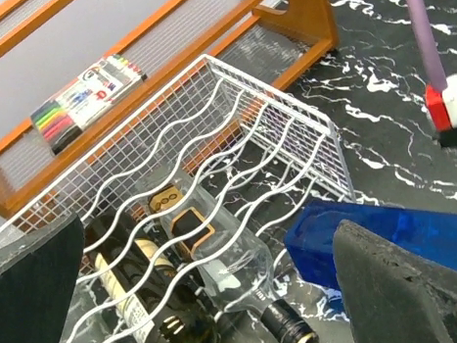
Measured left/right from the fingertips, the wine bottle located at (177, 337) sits 2.9 cm to the left.
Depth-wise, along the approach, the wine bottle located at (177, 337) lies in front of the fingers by 5.3 cm.
